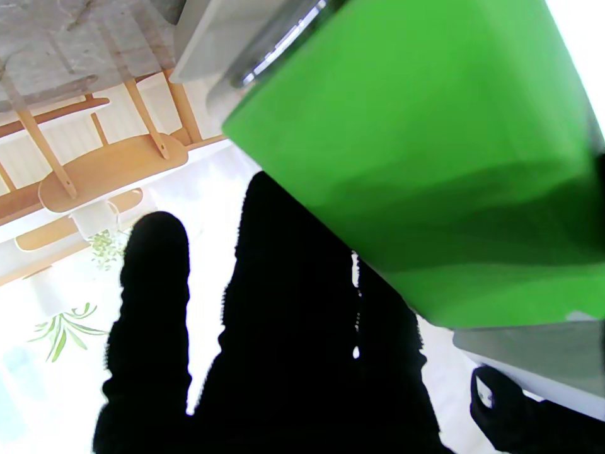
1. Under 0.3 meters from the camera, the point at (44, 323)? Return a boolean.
false
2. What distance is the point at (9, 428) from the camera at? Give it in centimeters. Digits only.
38.8
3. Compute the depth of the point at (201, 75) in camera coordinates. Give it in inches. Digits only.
15.0
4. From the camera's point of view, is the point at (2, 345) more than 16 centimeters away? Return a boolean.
true
